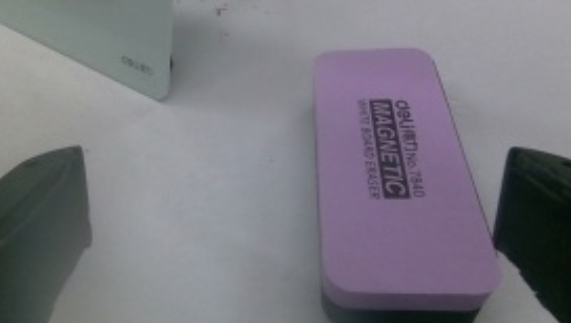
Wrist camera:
The spot at (263, 124) is more remote from the camera than the spot at (234, 229) by 3.3 centimetres.
The camera depth at the purple eraser at (397, 177) is 15.6 centimetres.
The camera depth at the spot at (236, 124) is 21.2 centimetres.
